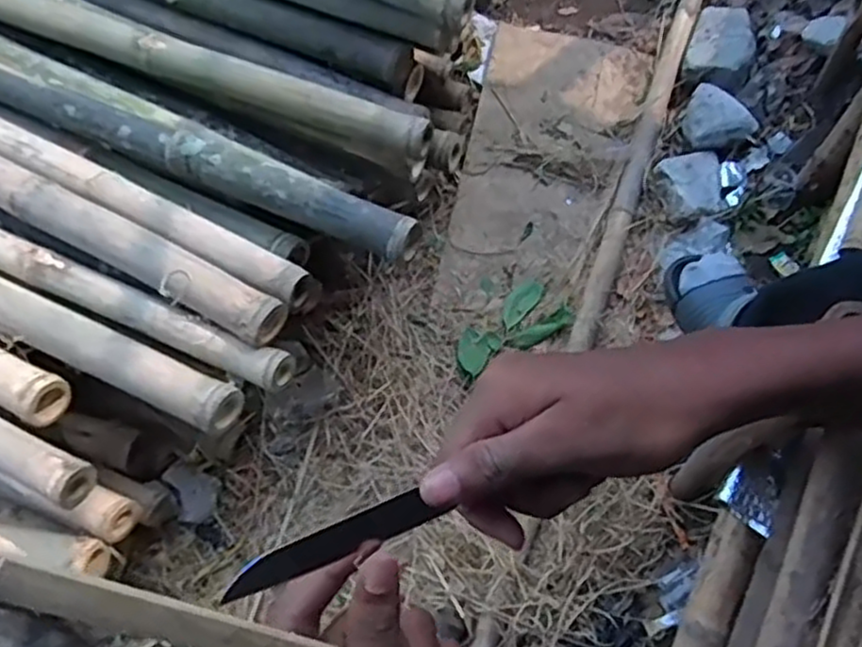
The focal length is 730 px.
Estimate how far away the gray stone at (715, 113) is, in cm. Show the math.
Endpoints: (680, 122), (759, 122)
True size ≈ 16.8 cm
Size in the image = 759 - 680 = 79 px
Depth = focal length * true size / size in the image = 730 * 16.8 / 79 = 155.2 cm
